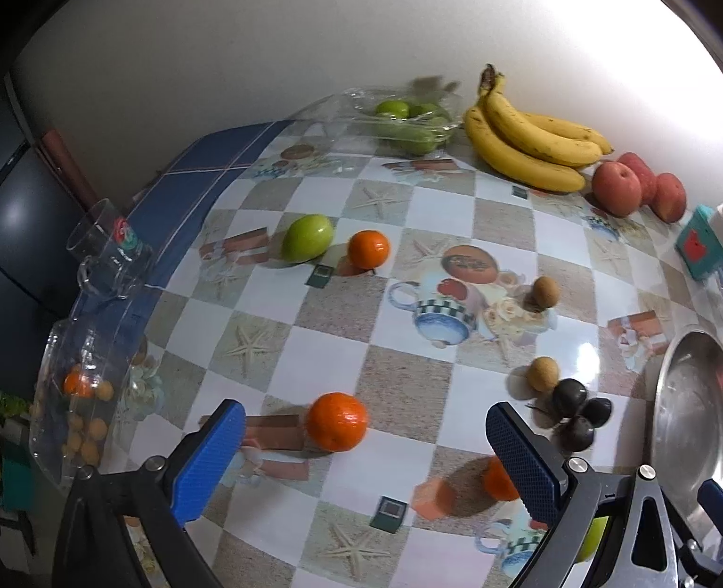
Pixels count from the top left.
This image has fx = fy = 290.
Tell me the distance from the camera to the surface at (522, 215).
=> 0.265 metres
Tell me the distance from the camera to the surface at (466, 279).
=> 0.238 metres
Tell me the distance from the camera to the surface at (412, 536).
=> 0.140 metres
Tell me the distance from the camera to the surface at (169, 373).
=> 0.228 metres
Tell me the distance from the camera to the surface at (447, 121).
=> 0.299 metres
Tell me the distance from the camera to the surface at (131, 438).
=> 0.194 metres
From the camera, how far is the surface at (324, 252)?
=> 0.273 metres
